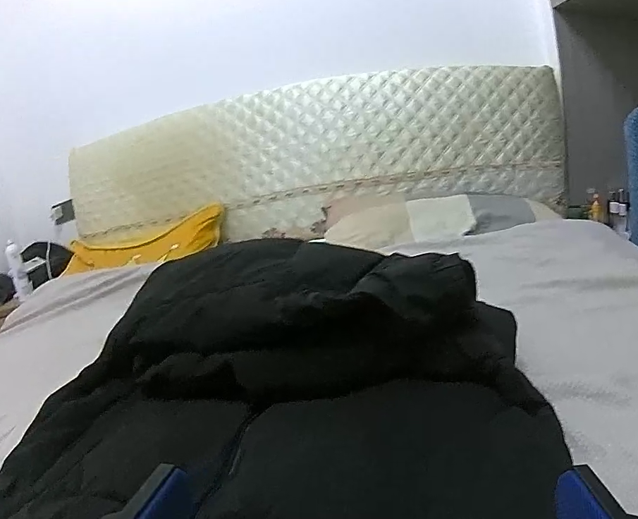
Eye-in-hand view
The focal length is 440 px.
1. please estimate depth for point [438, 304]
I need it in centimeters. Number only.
37.6
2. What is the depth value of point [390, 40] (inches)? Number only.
52.0
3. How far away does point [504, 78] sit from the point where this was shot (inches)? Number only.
48.1
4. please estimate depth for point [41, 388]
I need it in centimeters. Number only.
64.1
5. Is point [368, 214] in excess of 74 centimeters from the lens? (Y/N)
Y
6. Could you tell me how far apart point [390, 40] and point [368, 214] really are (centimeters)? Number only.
64.8
